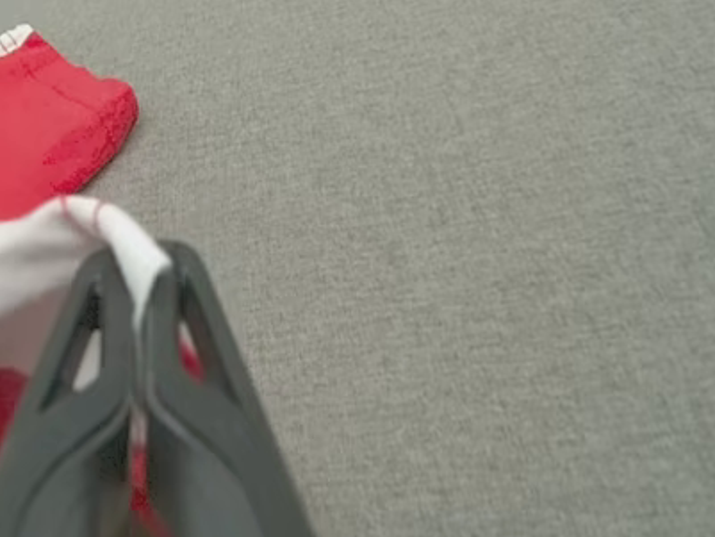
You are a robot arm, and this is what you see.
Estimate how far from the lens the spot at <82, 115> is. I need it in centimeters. 32.7 cm
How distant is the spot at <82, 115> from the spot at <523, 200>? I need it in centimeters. 16.4 cm
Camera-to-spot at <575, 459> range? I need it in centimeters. 22.3 cm
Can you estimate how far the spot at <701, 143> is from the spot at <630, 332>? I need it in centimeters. 7.7 cm
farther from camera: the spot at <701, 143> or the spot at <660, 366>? The spot at <701, 143>
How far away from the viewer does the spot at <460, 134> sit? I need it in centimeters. 30.6 cm
